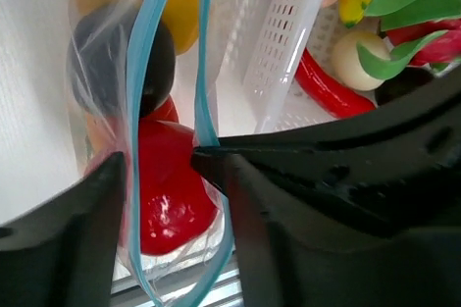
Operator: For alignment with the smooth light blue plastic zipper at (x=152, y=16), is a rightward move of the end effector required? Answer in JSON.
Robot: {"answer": false}
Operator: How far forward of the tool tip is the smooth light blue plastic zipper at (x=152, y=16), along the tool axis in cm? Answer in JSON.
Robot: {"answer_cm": 5.0}
